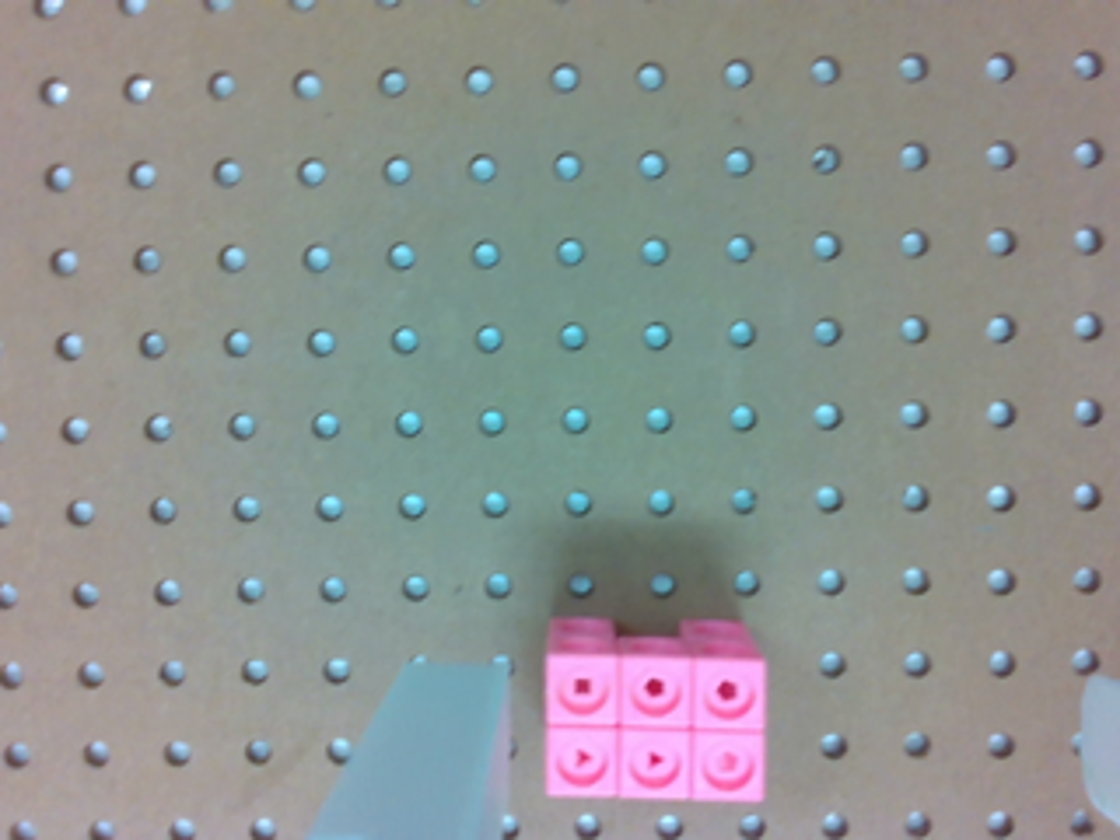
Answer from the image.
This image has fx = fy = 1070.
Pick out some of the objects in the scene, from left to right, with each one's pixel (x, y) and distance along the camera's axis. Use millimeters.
- pink plastic block: [579, 761], 291 mm
- pink plastic block: [582, 684], 291 mm
- pink plastic block: [652, 764], 291 mm
- pink plastic block: [656, 691], 291 mm
- pink plastic block: [726, 764], 292 mm
- pink plastic block: [729, 670], 287 mm

